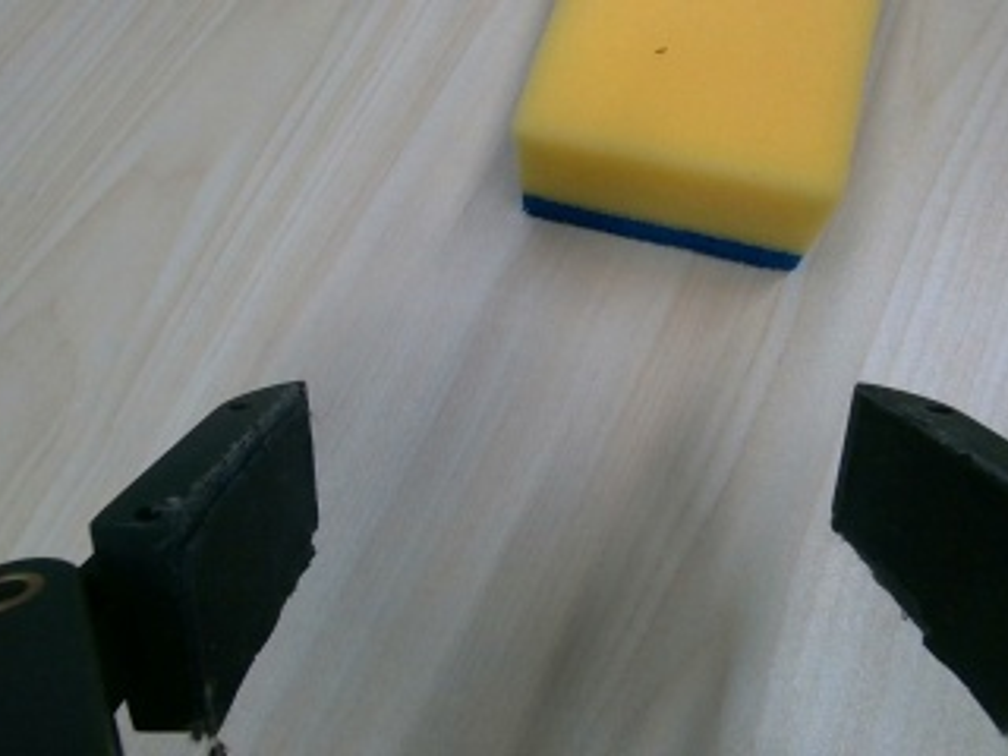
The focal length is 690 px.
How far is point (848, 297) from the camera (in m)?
0.162
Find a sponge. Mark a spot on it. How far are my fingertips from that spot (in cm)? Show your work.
Where the fingertips would meet: at (575, 423), depth ≈ 11.4 cm
Sponge: at (697, 121), depth ≈ 13.9 cm
Forward = object depth − fingertip depth = 13.9 − 11.4 = 2.5 cm
Right of the fingertips ≈ 2.7 cm
Down from the fingertips ≈ -6.0 cm
Total distance = √(forward² + right² + down²) = √(2.5² + 2.7² + (-6.0)²) = 7.0 cm
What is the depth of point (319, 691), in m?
0.145
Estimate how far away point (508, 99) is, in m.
0.187
